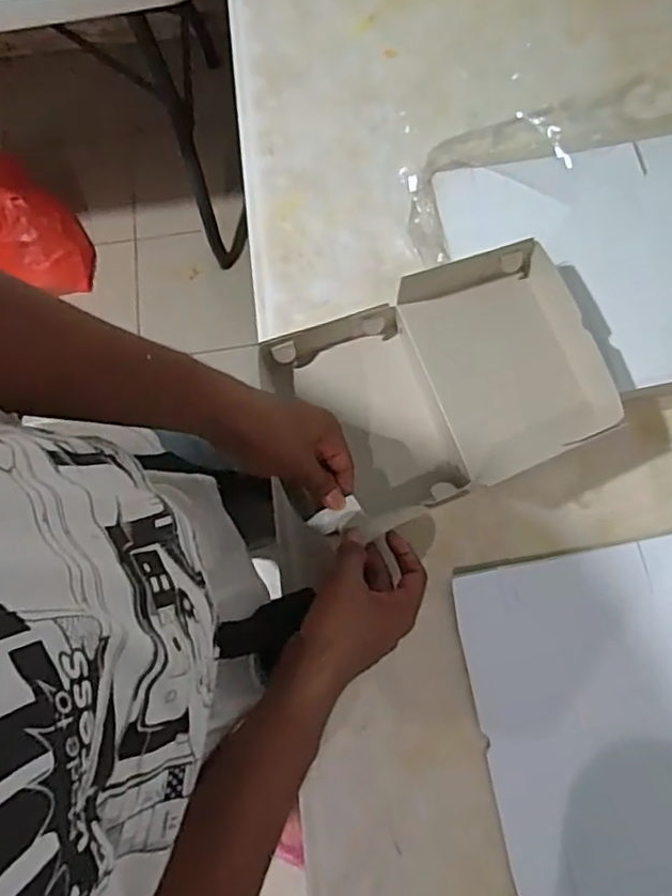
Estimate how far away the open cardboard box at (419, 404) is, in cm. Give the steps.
Endpoints: (276, 388), (548, 254)
Real size ~ 25.3 cm
Apparent size = sqrt((548 - 276)**2 + (388 - 254)**2) = 303 px
Focal length ~ 660 px
Distance = focal length * real size / apparent size = 660 * 25.3 / 303 = 55.1 cm
